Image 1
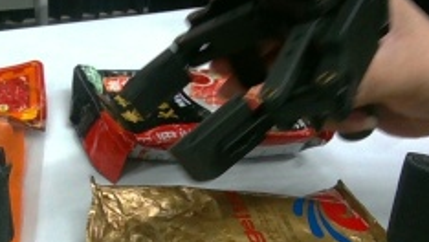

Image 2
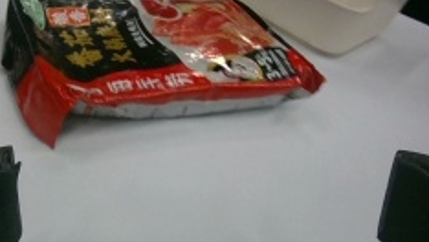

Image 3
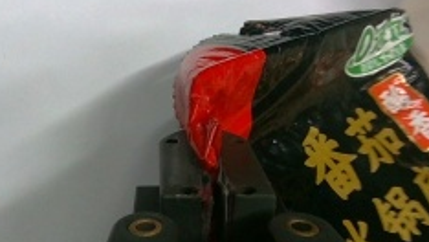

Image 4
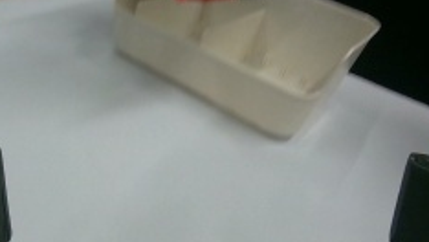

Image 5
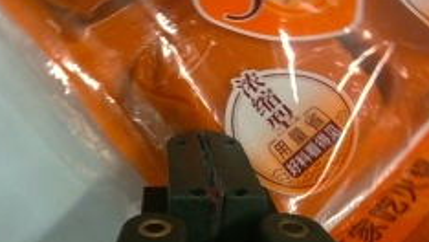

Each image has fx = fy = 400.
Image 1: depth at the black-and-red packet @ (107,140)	28cm.
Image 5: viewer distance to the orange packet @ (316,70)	10cm.
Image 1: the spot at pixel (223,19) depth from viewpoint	22cm.
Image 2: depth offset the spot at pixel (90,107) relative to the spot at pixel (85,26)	-7cm.
